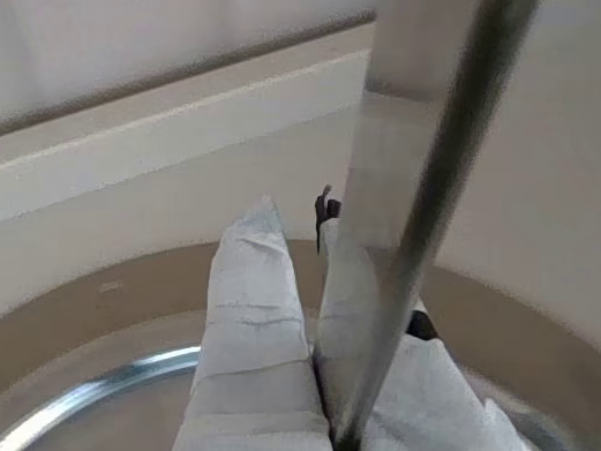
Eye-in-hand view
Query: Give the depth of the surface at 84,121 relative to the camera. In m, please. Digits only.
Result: 0.268
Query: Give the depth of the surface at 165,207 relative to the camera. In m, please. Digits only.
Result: 0.278
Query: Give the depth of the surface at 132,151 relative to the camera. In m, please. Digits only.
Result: 0.276
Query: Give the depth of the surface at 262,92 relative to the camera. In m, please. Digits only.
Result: 0.284
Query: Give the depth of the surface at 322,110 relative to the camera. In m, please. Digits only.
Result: 0.302
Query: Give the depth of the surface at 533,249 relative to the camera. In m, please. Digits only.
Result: 0.281
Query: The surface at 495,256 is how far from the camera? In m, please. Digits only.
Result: 0.278
